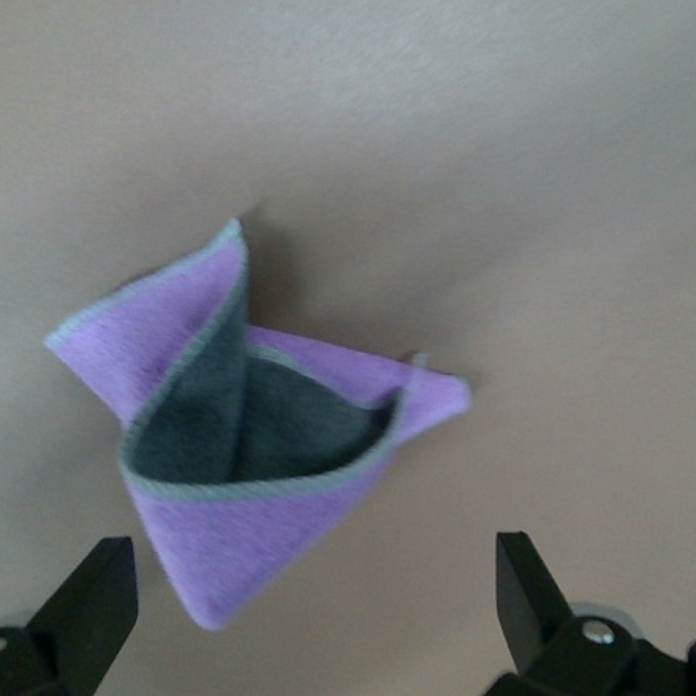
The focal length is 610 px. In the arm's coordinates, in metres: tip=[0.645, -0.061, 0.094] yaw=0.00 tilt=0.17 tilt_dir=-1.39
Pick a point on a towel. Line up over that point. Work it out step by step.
Towel: at (258, 429)
Going straight down, the gripper lands at: (321, 471)
Gap right in the picture ≈ -0.027 m
Gap up in the picture ≈ -0.010 m (as if seen from straight overhead; perspective puts the point's pixel above the landing spot)
Picture right, in the arm's axes = (cos(yaw), sin(yaw)) = (cos(0.00), sin(0.00)) = (1.000, 0.000)
Picture up, in the arm's axes = (-sin(yaw), cos(yaw)) = (0.000, 1.000)
Move = gap right × picture right + gap up × picture up = -0.027 × (1.000, 0.000) + (-0.010) × (0.000, 1.000) = (-0.027, -0.010) m
Target = tip + move = (0.645, -0.061) + (-0.027, -0.010) = (0.618, -0.071) m
Distance to move = √((-0.027)² + (-0.010)²) = 0.029 m
Already lined up (within 0.02 m)? 0.029 ≥ 0.02, so no
